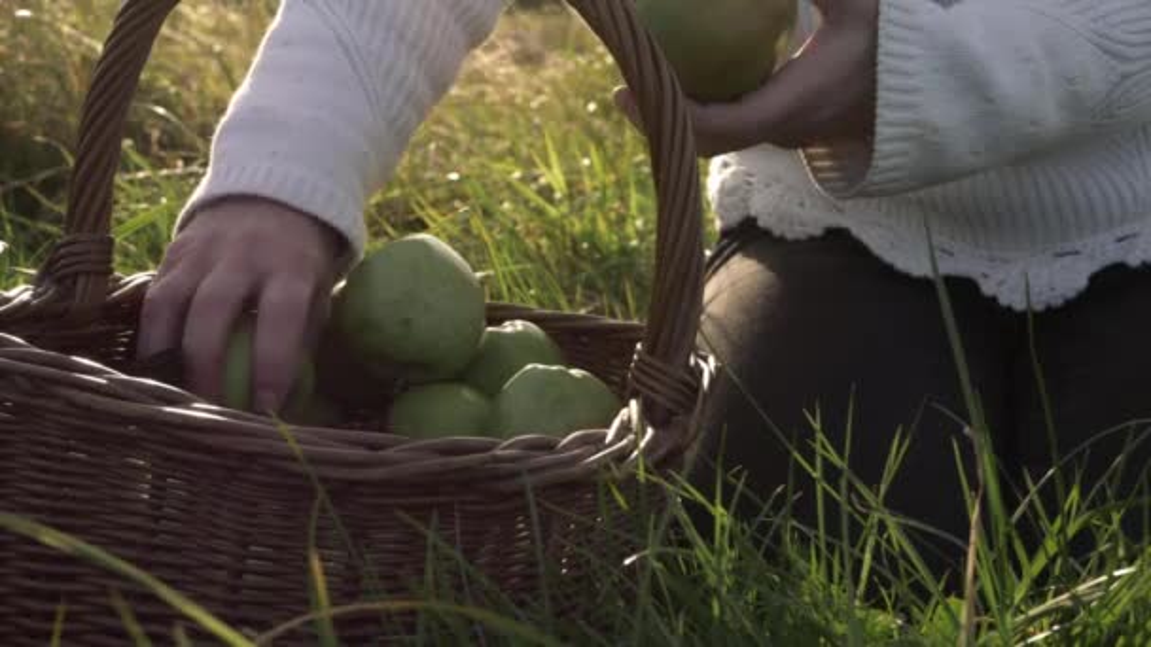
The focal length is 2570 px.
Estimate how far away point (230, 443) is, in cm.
116.6
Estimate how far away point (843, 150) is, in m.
1.475
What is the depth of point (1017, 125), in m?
1.456
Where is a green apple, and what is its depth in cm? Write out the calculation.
Position in the image: (413, 309)
Edge pixels: (341, 294), (485, 324)
Span in pixels = √((485 - 341)² + (324 - 294)²) = 147 px
Physical span ≈ 8.0 cm
Distance from the camera = focal length × physical span / span in pixels = 2570 × 8.0 / 147 = 139.9 cm
